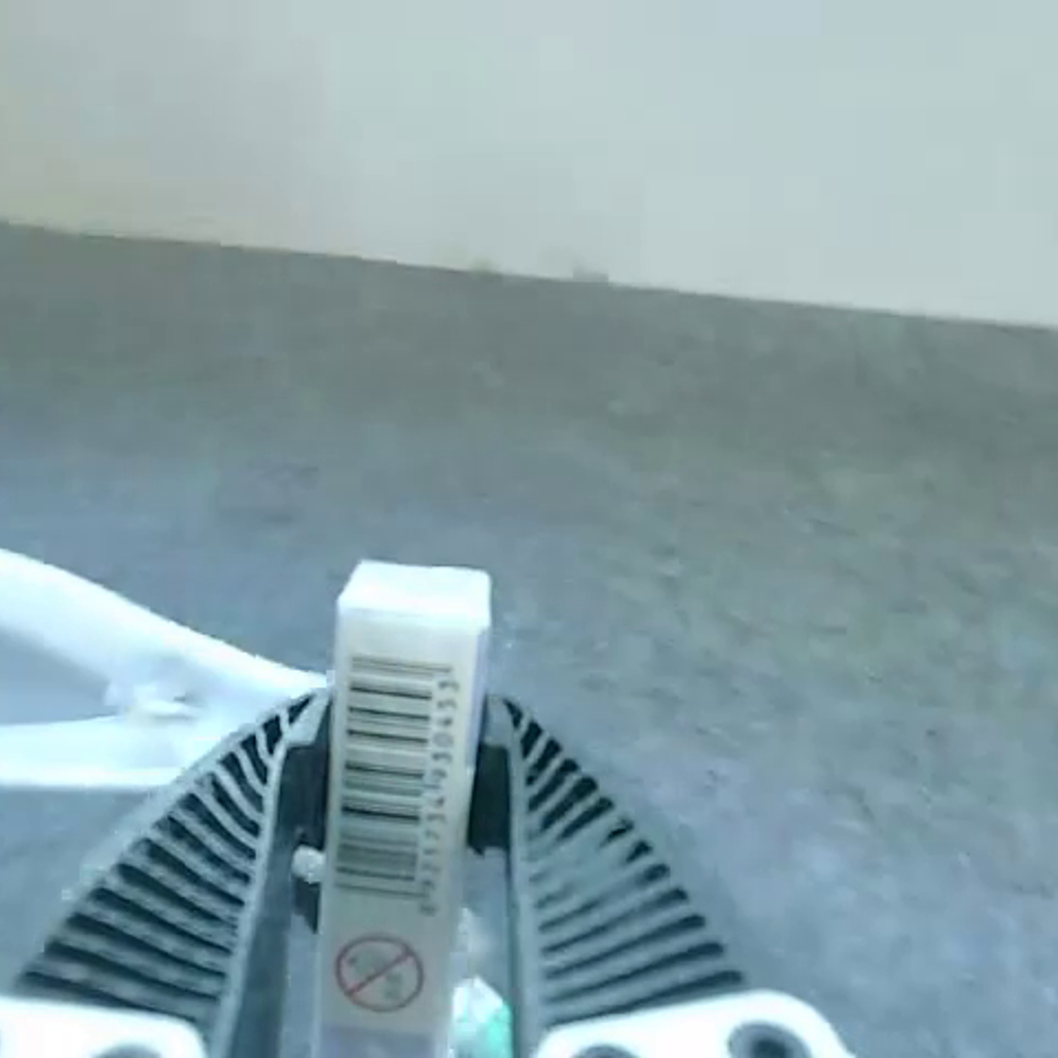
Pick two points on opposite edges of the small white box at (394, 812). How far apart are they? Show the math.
Physical size ≈ 1.7 cm
Edge pixels: (327, 808), (468, 817)
Size in the image = sqrt((468 - 327)^2 + (817 - 808)^2) = 141 px
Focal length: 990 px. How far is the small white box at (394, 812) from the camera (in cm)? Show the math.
Depth = focal length * physical size / size in the image = 990 * 1.7 / 141 = 11.9 cm
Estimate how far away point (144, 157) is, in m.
0.549
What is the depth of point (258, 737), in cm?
11.8
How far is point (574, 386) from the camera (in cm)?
45.2
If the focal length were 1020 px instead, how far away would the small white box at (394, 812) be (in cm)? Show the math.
Depth = focal length * physical size / size in the image = 1020 * 1.7 / 141 = 12.3 cm
